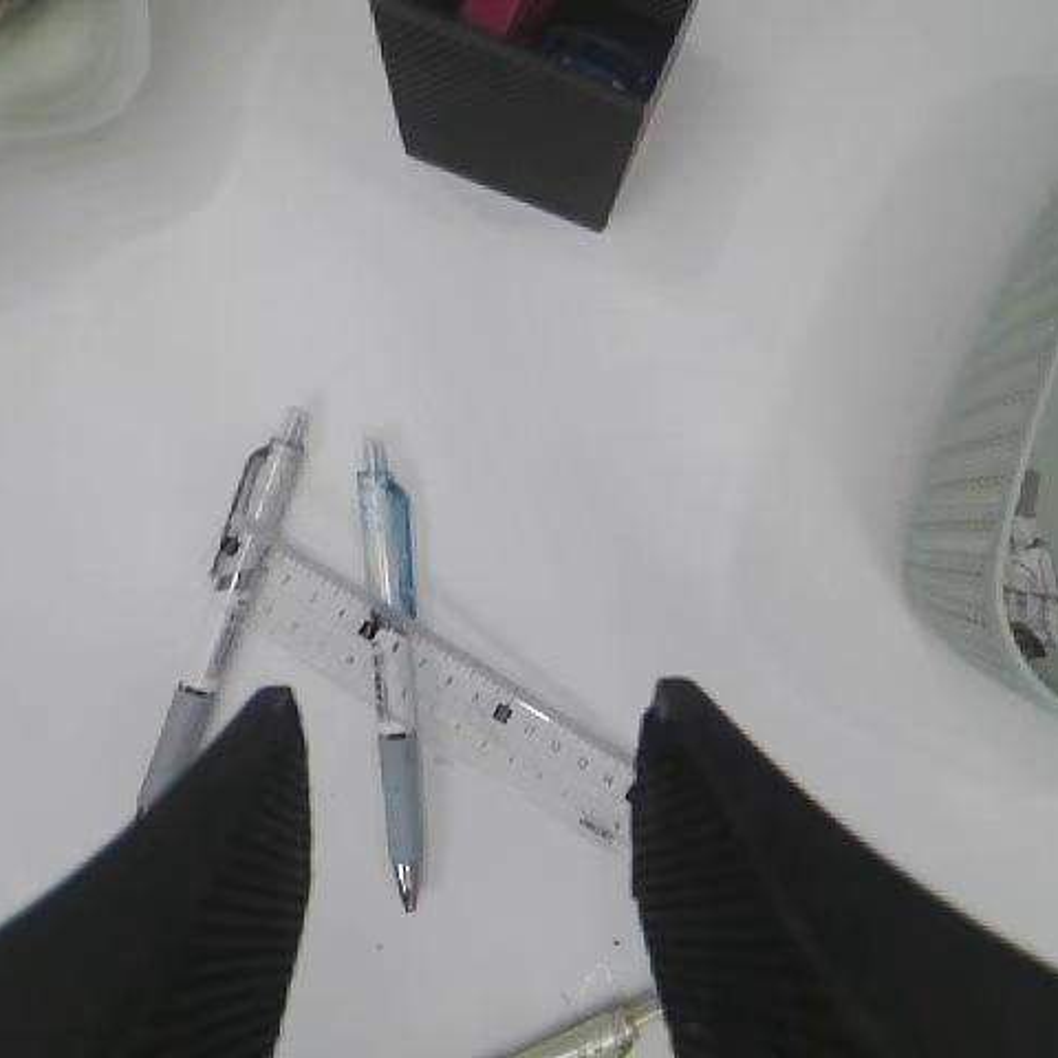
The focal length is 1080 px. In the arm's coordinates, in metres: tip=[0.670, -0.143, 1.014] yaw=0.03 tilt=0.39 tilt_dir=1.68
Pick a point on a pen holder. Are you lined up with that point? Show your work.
Pen holder: pixel (499, 111)
Where the gripper would land: (476, 535)
Error right in the image: about 0.006 m
Error up in the image: about 0.116 m
Image right, in the arm's axes = (cos(yaw), sin(yaw)) = (cos(0.03), sin(0.03)) = (1.000, 0.030)
Image up, in the arm's axes = (-sin(yaw), cos(yaw)) = (-0.030, 1.000)
Move = error right * image right + error up * image up = 0.006 * (1.000, 0.030) + 0.116 * (-0.030, 1.000) = (0.003, 0.116) m
Goal = tip + move = (0.670, -0.143) + (0.003, 0.116) = (0.673, -0.027) m
Length of the move = sqrt(0.003^2 + 0.116^2) = 0.116 m
Lined up (within 0.02 m)? 0.116 >= 0.02, so no
